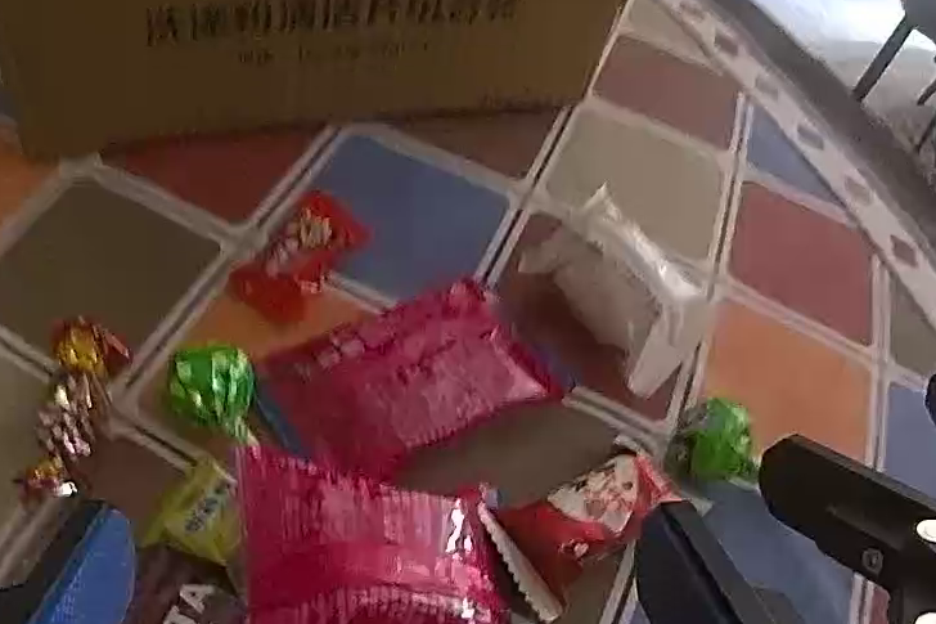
Is the green foil candy @ 211,382 less than 4 cm wide from edge to edge? Return a boolean.
Answer: True
Starting at the green foil candy @ 211,382 in the picture, would you move down or up to reach the small red sachet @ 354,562?
Answer: down
From the gold-and-red twisted candy @ 89,353, in which camera directions and by how much does the green foil candy @ 211,382 lie? Left/right, up/down, forward/back please. (Unit: cm)
Answer: right: 4.0 / down: 0.6 / back: 1.4
To reach the small red sachet, does the gold-and-red twisted candy @ 89,353 need to go left or right, judging by the image?
Answer: right
